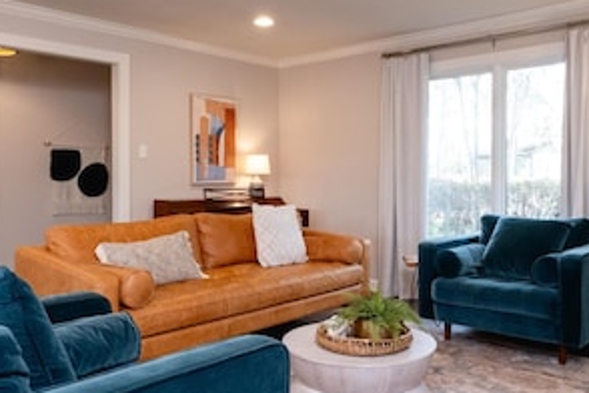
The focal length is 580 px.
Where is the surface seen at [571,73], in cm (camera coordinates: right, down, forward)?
(206, -92, 425)

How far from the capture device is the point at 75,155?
6221mm

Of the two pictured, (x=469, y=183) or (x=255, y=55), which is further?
(x=255, y=55)

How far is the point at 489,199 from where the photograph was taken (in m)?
4.87

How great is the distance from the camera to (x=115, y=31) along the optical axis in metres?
4.94

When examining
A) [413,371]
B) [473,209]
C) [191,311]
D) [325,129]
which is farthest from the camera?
[325,129]

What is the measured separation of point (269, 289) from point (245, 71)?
295 centimetres

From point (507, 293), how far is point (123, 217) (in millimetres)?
3185

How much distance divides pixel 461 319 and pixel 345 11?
8.10ft

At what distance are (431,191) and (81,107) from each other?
3.78m

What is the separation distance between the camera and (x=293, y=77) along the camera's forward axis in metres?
6.25

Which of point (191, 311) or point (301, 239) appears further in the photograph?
point (301, 239)

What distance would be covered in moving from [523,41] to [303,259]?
2.48 m

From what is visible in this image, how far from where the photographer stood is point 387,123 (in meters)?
5.36

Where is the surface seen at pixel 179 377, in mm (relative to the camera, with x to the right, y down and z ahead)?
(-269, 424, 1393)

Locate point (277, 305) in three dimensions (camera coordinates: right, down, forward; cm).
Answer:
(-11, 72, 388)

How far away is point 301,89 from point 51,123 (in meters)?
2.62

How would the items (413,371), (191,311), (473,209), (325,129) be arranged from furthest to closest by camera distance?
1. (325,129)
2. (473,209)
3. (191,311)
4. (413,371)

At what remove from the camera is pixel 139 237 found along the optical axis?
3.96 meters

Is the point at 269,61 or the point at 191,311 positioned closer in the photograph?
the point at 191,311

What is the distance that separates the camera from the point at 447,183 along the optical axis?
5149 millimetres

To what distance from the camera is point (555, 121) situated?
446 cm

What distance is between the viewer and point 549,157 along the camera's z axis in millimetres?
4521
